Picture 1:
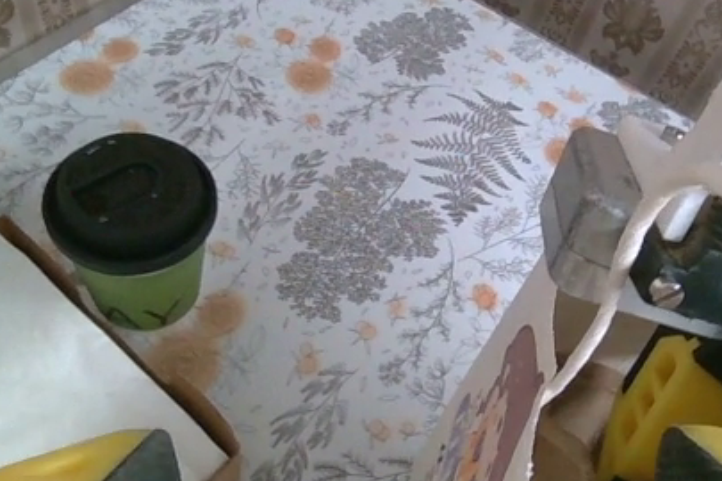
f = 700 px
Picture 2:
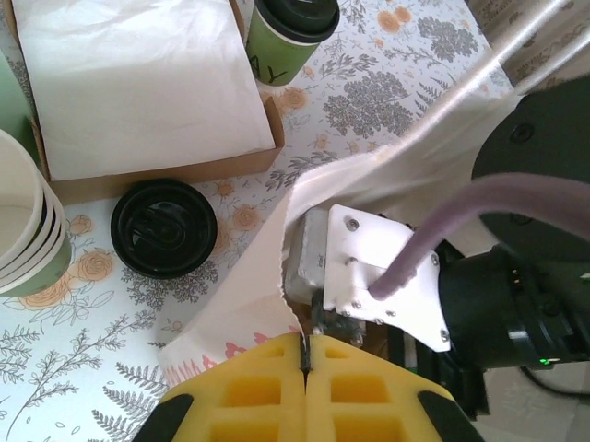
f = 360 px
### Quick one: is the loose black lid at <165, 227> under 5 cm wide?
no

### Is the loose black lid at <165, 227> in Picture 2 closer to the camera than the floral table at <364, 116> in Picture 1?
yes

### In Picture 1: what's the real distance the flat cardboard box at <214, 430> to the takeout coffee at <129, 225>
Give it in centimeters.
11.6 cm

